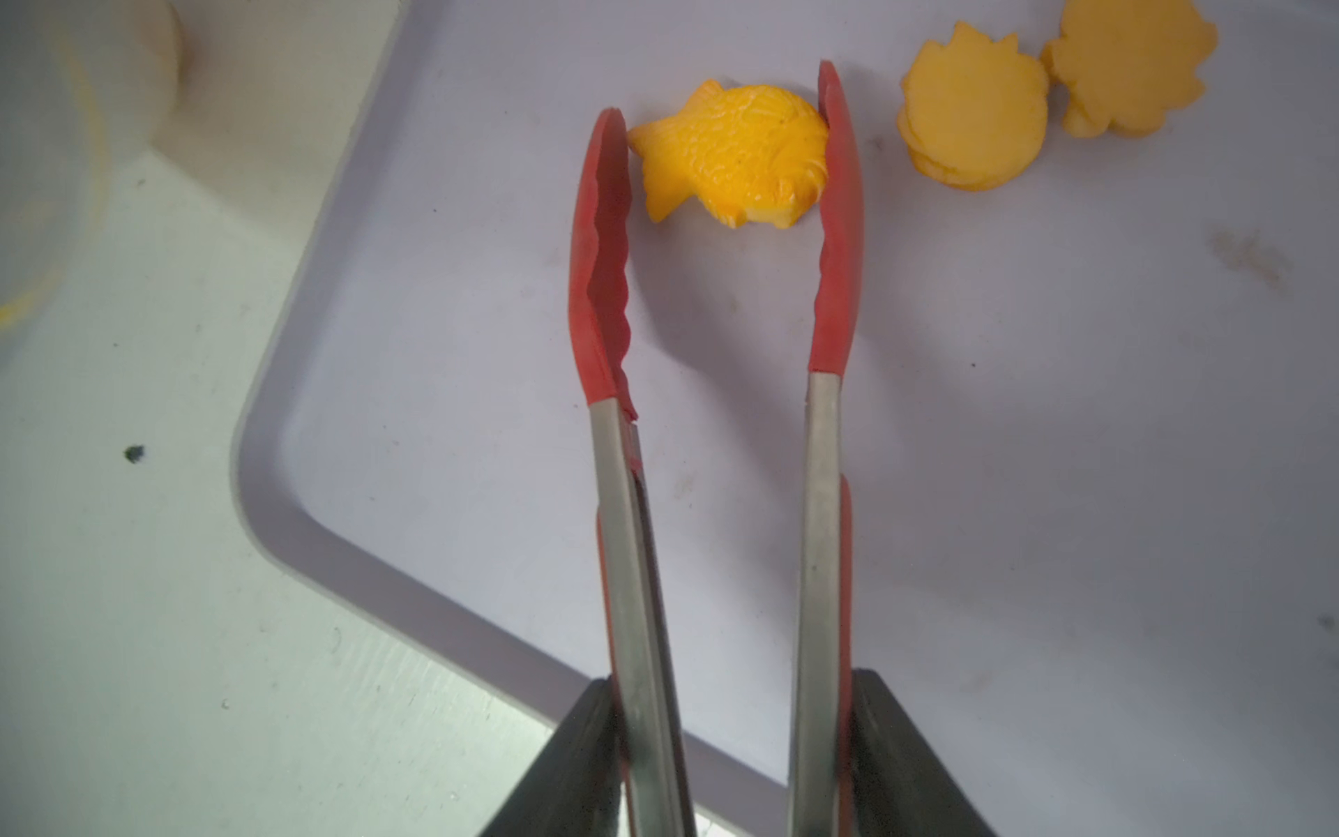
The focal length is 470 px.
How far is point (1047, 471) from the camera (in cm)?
13.1
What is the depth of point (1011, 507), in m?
0.13
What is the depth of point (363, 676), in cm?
15.7
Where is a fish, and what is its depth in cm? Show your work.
Pixel: (741, 149)
Edges: (637, 154), (825, 154)
Apparent span = 825 - 637 = 188 px
Physical span ≈ 5.4 cm
Distance from the camera = focal length × physical span / apparent span = 470 × 5.4 / 188 = 13.5 cm
